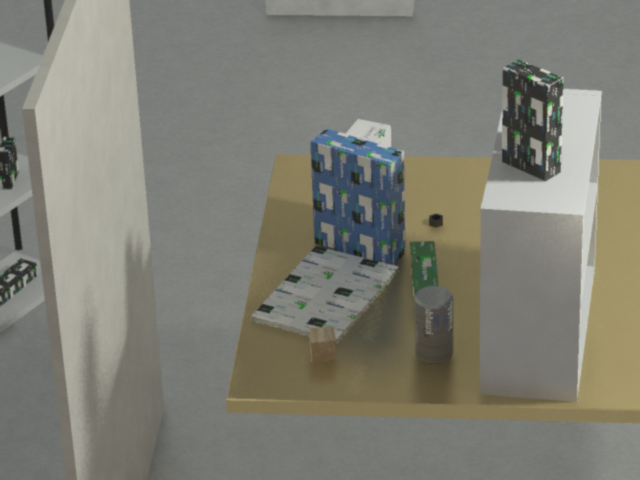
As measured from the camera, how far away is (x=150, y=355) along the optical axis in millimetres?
4767

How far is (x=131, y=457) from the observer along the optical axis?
456.3 cm

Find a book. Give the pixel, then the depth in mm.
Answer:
(325, 293), 4146 mm

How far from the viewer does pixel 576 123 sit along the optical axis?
3.91 meters

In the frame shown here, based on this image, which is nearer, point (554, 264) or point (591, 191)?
point (554, 264)

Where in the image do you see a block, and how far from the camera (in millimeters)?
(322, 344), 3969 millimeters

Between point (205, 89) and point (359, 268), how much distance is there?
6.563 ft

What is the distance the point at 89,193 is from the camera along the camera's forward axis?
4.08m

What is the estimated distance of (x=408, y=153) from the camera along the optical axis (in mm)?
5812

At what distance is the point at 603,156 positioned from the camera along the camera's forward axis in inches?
227.11

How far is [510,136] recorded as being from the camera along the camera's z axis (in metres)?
3.77

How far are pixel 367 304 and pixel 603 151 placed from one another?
181.1 cm

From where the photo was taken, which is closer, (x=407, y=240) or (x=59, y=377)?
(x=59, y=377)

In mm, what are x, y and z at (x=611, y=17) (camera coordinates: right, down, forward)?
(800, -611, 6390)

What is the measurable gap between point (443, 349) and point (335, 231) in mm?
407

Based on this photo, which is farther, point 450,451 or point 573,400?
point 450,451

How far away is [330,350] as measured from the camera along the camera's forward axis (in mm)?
3977

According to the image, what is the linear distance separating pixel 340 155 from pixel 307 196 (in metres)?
0.30

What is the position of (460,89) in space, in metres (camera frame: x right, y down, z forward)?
(0.367, -0.393, 6.078)
